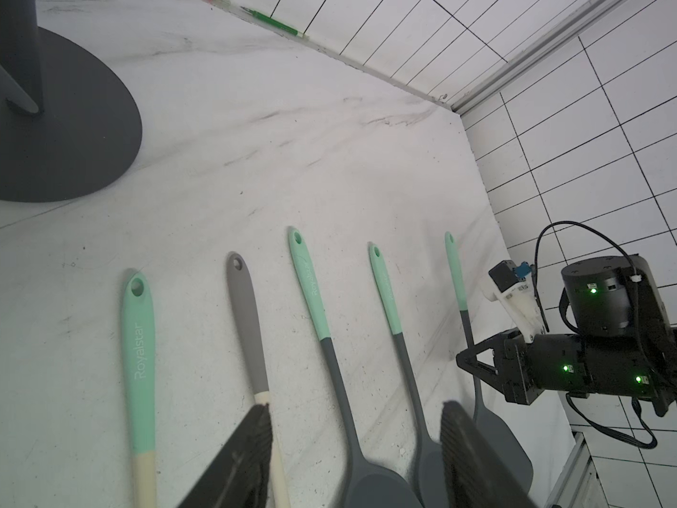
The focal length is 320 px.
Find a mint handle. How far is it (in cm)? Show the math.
Pixel: (296, 241)
Edge pixels: (292, 227), (324, 337)
Apparent span = sqrt((324 - 292)^2 + (337 - 227)^2) = 115 px
Real span ≈ 11.1 cm
Distance from the camera = focal length * real span / apparent span = 320 * 11.1 / 115 = 30.9 cm
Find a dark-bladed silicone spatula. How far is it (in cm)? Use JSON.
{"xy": [379, 495], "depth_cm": 30.0}
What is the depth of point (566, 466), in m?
0.567
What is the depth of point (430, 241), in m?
0.515
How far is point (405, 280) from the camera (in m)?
0.445
